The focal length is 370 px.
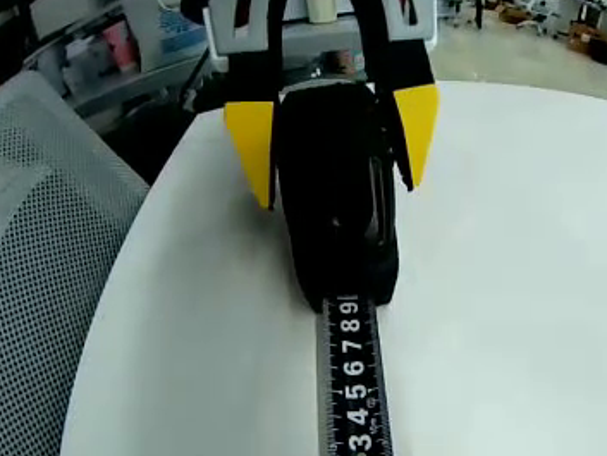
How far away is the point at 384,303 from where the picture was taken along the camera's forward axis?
0.525 feet

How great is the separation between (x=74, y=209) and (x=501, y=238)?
29.1cm

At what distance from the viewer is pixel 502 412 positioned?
114 millimetres

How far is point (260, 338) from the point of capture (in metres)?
0.16

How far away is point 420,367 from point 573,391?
71 mm

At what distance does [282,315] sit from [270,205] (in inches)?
2.06

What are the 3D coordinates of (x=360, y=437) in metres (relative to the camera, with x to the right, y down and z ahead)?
(0.018, 0.074, 0.112)

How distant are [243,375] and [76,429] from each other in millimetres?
103

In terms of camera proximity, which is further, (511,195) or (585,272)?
(511,195)

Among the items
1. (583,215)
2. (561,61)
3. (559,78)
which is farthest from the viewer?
(561,61)

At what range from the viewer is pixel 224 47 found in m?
0.14

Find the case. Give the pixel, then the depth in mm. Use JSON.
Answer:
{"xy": [336, 191], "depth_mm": 138}

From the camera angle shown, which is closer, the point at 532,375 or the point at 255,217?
the point at 532,375

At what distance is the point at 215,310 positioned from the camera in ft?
0.59

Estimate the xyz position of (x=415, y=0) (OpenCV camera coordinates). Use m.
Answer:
(0.042, -0.105, 0.135)

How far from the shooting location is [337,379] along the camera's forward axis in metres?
0.13

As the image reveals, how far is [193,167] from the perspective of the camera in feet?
0.98

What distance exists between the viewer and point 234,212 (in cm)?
23.8
